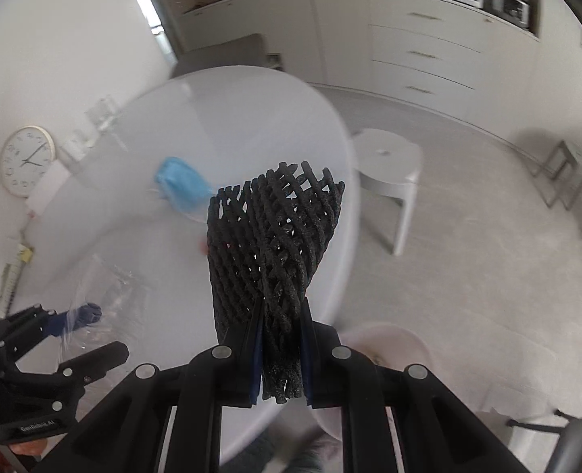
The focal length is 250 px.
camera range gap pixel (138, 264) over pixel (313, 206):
226 mm
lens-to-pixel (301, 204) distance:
121 mm
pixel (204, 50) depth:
728 mm
